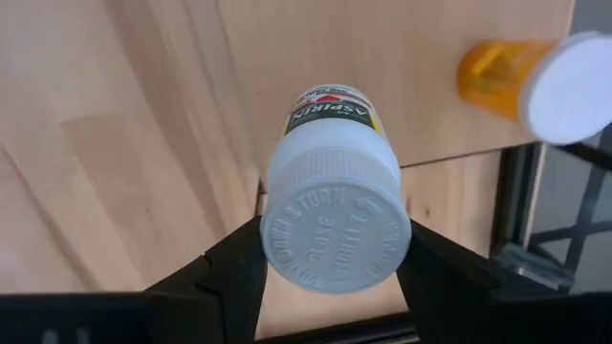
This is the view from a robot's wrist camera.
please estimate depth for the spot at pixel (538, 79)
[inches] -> 5.3 inches
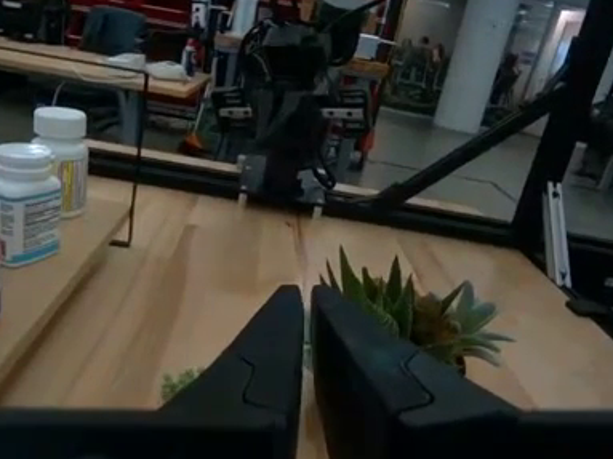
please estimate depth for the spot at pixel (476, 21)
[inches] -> 192.1 inches
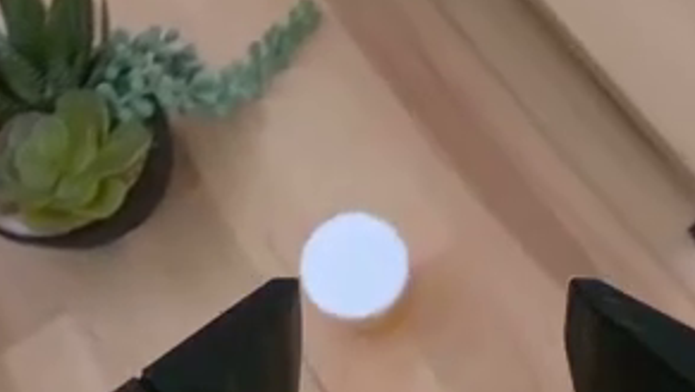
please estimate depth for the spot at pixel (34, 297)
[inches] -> 16.2 inches
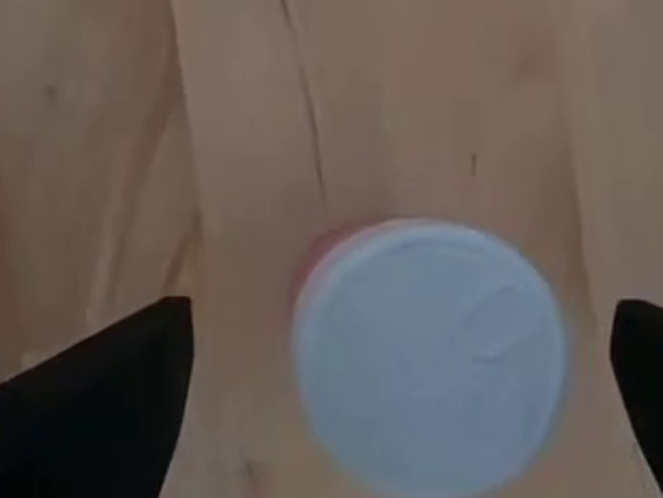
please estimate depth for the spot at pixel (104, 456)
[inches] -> 3.1 inches
